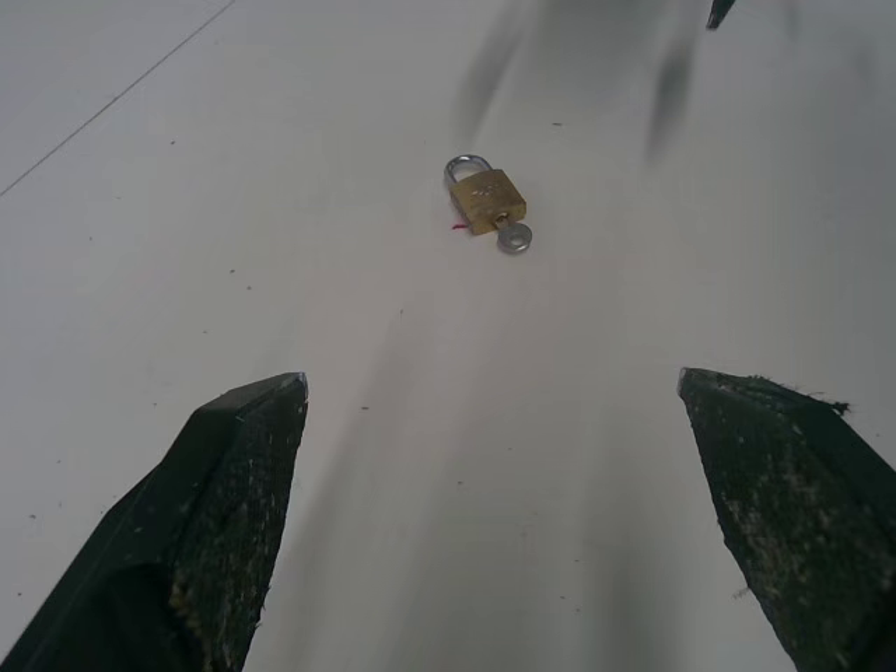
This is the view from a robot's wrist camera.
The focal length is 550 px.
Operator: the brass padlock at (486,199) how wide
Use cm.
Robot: About 2.2 centimeters
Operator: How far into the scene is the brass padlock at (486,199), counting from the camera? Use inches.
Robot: About 8.2 inches
